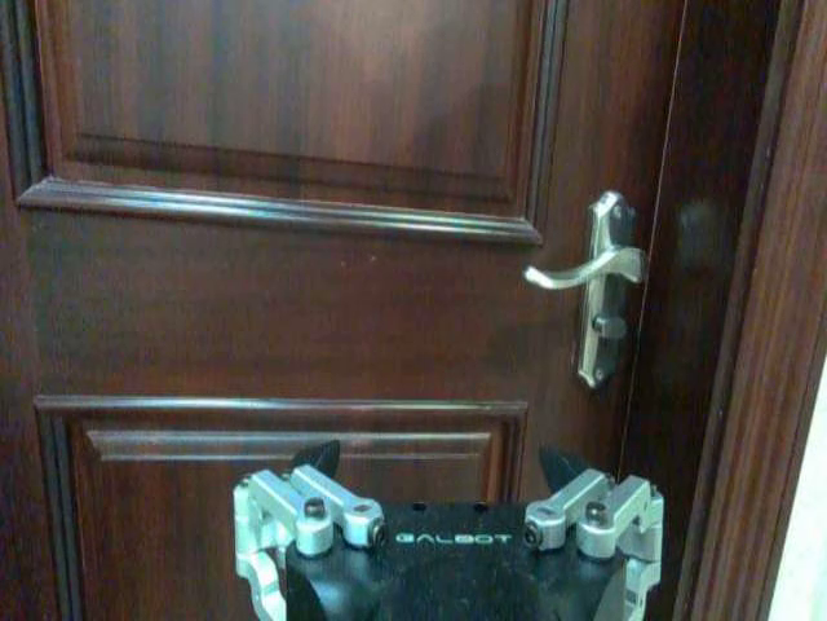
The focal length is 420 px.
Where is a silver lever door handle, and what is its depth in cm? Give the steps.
Position in the image: (615, 261)
Edges: (524, 274), (646, 263)
Apparent size = sqrt((646 - 524)^2 + (274 - 263)^2) = 122 px
True size ≈ 11.7 cm
Depth = focal length * true size / apparent size = 420 * 11.7 / 122 = 40.3 cm
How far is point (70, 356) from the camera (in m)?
0.379
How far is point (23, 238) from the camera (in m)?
0.356
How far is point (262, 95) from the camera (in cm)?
36.5
